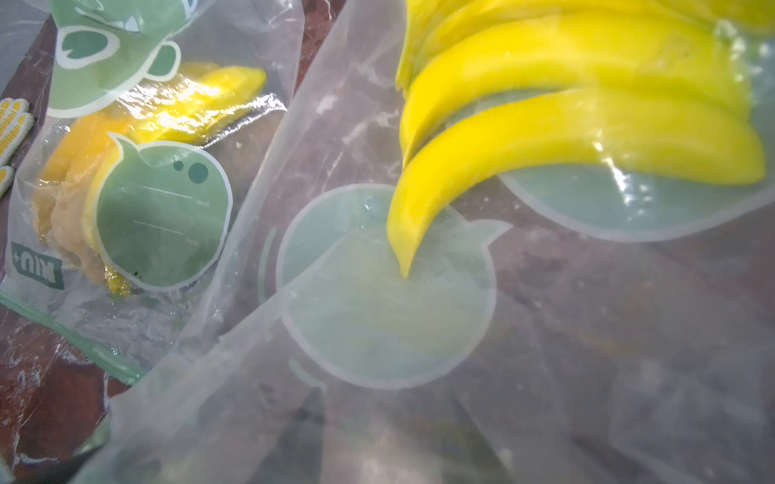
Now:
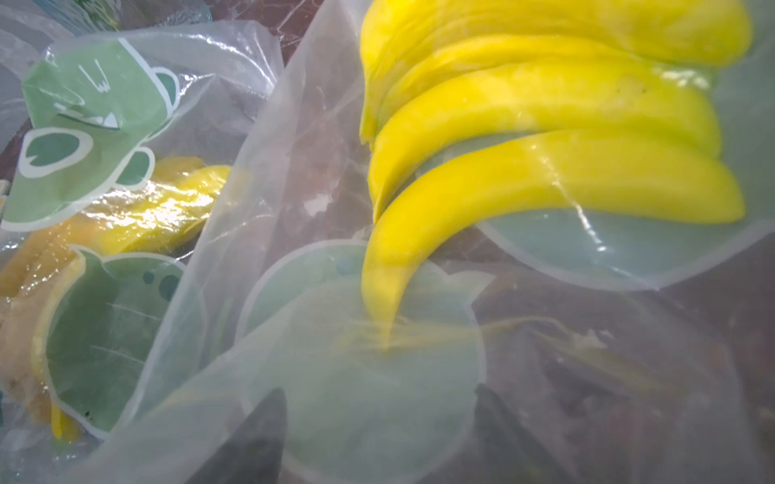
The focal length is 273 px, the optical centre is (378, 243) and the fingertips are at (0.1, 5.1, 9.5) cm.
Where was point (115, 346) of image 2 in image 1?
[154, 221]
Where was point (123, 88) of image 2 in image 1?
out of view
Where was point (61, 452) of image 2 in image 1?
[118, 303]
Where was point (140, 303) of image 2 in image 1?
[173, 186]
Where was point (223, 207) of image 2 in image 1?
[243, 102]
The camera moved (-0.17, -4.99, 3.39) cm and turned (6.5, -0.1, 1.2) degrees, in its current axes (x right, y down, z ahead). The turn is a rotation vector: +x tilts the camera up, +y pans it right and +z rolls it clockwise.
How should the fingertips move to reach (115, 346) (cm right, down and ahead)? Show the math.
Same point in image 1: (154, 221)
Lens distortion: small, but non-square pixels can throw off triangulation
Depth by eye ≈ 17.3 cm
Right of the camera ≈ -16.7 cm
Down from the camera ≈ 6.1 cm
From the fingertips = (right, down, depth) − fingertips = (-16.7, 6.1, 17.3) − (0.1, 5.1, 9.5) = (-16.8, 1.0, 7.8) cm
Between the fingers? no
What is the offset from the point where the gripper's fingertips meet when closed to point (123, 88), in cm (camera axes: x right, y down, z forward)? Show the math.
Same point in image 1: out of view, so can't triangulate
Depth by eye ≈ 19.3 cm
Right of the camera ≈ -18.1 cm
Down from the camera ≈ -10.3 cm
From the fingertips = (right, down, depth) − fingertips = (-18.1, -10.3, 19.3) − (0.1, 5.1, 9.5) = (-18.2, -15.4, 9.8) cm
Between the fingers? no
